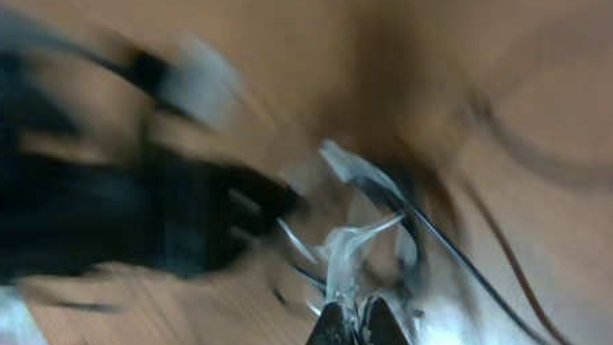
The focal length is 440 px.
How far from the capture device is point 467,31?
1.005 ft

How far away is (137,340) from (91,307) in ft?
0.37

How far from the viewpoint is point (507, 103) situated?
284 millimetres

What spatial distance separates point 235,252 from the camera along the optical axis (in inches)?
10.16

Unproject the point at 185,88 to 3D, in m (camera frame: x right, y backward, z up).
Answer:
(-0.066, -0.251, 0.047)

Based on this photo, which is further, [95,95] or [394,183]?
[95,95]

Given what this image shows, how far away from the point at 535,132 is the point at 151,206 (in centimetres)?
23.5

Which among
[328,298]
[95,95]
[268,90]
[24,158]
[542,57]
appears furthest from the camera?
[95,95]

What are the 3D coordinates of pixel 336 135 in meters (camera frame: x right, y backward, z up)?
(0.026, -0.370, 0.031)

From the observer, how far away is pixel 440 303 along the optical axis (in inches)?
11.76

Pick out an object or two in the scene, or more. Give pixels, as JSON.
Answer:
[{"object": "white cable", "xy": [347, 251]}, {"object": "black cable", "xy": [509, 309]}]

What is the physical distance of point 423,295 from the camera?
0.31 metres

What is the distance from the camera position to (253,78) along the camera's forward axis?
1.444 feet

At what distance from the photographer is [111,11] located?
0.63m

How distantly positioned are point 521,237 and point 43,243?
264 millimetres

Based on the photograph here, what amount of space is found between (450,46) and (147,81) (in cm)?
20.7

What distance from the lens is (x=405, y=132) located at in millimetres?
329

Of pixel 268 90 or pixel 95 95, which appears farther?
pixel 95 95
